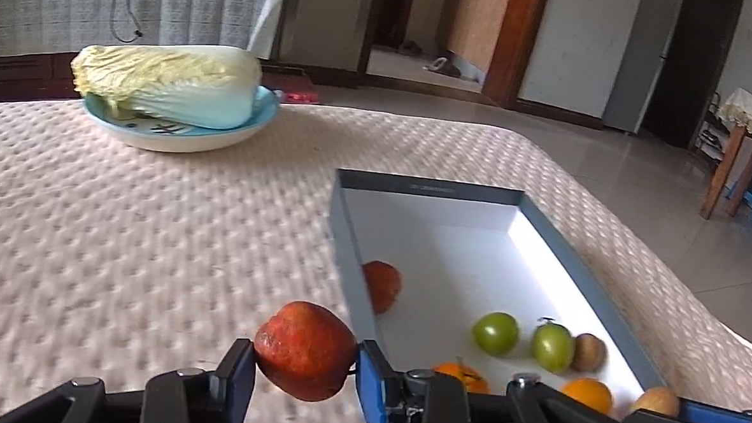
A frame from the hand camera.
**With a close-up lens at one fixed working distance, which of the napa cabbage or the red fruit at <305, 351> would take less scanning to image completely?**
the red fruit

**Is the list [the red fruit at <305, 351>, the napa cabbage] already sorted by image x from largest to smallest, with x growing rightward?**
yes

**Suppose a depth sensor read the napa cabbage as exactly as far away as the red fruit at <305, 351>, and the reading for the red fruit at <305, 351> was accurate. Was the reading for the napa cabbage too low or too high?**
too low

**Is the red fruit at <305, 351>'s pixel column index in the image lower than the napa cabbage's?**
no

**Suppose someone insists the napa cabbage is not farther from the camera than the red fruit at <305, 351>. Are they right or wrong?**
wrong

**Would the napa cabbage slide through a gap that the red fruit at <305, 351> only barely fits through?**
no

